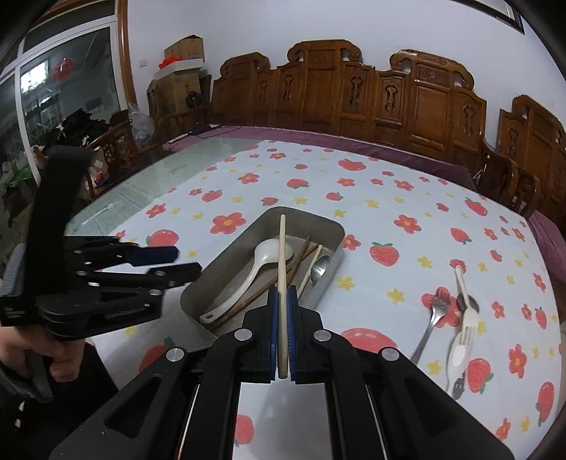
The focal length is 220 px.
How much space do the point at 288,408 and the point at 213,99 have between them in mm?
2147

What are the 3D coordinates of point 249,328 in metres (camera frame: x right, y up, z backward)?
(-0.014, -0.038, -0.087)

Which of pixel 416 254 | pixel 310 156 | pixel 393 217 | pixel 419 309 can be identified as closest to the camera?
pixel 419 309

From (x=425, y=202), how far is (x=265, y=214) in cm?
37.2

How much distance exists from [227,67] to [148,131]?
0.875 metres

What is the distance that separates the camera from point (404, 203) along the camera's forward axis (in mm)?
416

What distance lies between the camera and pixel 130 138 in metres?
1.006

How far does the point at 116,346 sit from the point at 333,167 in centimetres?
61.6

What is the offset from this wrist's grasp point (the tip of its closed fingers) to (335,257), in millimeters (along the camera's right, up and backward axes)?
(65, 14, -130)

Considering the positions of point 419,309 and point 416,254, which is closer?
point 419,309

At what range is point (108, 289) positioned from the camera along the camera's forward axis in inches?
3.81

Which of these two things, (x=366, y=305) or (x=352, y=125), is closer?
(x=366, y=305)

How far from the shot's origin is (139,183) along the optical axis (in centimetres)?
62.0

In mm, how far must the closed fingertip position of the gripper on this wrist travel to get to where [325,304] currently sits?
147

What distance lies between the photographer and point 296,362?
7.0 centimetres

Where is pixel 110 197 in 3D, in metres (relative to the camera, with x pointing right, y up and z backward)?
(-0.587, 0.140, -0.570)

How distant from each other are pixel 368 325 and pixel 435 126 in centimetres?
121.9

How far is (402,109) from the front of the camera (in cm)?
93.5

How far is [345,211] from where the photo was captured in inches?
15.89

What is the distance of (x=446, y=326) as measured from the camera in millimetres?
207

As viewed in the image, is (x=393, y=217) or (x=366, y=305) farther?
(x=393, y=217)

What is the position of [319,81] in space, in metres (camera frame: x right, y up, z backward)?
(0.242, 1.017, -1.127)

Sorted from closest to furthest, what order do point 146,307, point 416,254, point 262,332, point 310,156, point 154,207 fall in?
point 262,332
point 146,307
point 416,254
point 154,207
point 310,156

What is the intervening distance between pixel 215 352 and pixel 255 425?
16.4 centimetres

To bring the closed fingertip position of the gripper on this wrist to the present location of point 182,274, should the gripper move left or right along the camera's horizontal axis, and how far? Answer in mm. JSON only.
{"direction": "left", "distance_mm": 82}

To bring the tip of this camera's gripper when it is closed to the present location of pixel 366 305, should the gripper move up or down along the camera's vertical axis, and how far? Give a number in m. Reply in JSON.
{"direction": "down", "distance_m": 0.047}

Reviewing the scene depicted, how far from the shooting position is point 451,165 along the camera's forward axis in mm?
875
